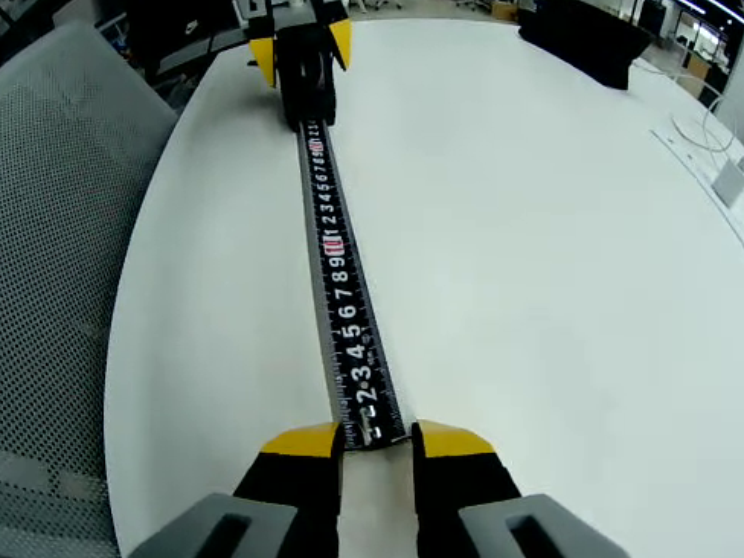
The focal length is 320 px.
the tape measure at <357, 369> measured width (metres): 0.025
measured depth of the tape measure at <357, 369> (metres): 0.135
